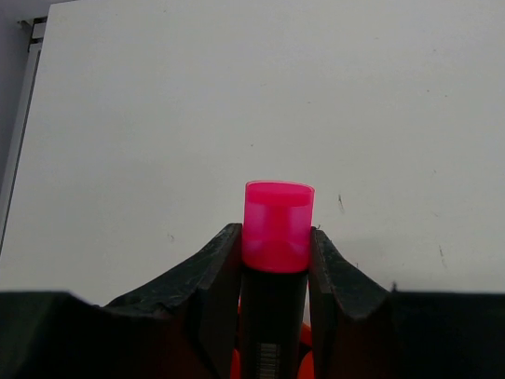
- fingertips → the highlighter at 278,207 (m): 0.023
